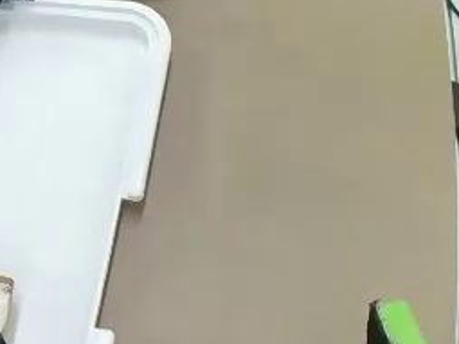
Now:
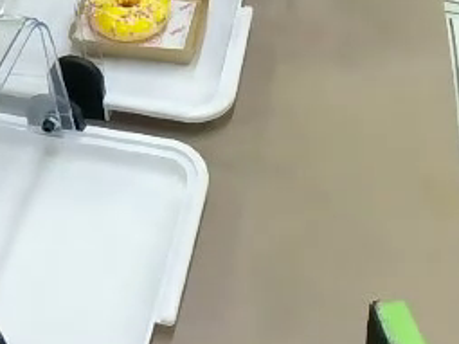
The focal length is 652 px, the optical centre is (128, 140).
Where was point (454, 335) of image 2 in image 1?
[445, 199]
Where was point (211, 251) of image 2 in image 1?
[178, 117]
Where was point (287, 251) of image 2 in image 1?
[260, 113]
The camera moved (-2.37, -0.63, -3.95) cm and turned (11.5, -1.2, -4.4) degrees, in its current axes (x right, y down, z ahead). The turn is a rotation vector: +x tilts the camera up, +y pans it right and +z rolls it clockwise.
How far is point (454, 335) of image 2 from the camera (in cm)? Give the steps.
Same point in image 1: (445, 199)
Lens distortion: too large to triangulate
Depth by eye ~ 49.7 cm
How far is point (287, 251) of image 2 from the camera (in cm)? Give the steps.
Same point in image 1: (260, 113)
Lens distortion: too large to triangulate
Depth by eye ~ 56.0 cm
